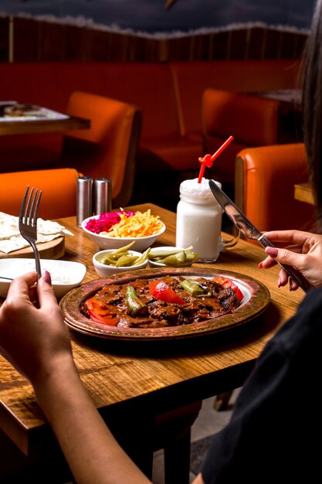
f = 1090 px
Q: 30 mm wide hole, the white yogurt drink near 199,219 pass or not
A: No
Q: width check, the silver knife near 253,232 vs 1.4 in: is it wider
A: No
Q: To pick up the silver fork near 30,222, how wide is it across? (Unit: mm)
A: I'd put it at 27 mm.
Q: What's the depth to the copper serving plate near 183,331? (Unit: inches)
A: Looks like 54.2 in.
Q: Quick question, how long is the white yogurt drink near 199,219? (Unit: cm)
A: 12.9 cm or so.
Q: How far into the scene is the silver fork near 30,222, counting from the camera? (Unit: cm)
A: Approximately 162.2 cm.
